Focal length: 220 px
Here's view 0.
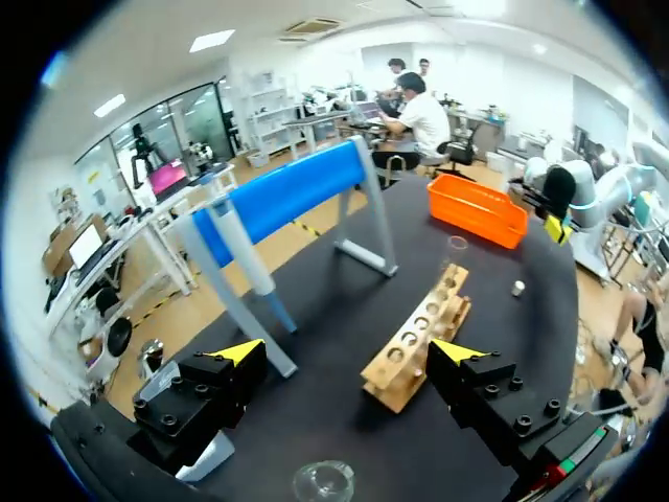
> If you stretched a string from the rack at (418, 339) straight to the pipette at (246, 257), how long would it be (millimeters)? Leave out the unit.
231
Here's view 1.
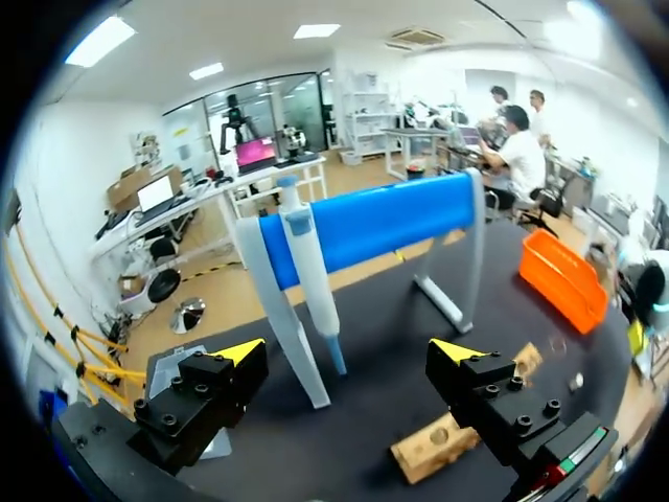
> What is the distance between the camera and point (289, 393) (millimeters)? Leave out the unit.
307
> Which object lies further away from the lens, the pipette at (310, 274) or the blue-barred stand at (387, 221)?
blue-barred stand
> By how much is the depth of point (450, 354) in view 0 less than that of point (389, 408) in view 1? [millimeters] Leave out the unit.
196
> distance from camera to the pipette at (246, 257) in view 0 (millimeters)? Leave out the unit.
217
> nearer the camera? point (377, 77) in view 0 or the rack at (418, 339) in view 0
rack at (418, 339) in view 0
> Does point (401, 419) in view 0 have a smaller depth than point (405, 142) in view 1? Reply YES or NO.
YES
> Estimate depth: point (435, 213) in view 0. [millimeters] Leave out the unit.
584
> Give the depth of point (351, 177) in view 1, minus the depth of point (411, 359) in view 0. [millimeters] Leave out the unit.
3075
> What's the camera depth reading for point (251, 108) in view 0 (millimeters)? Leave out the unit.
3203
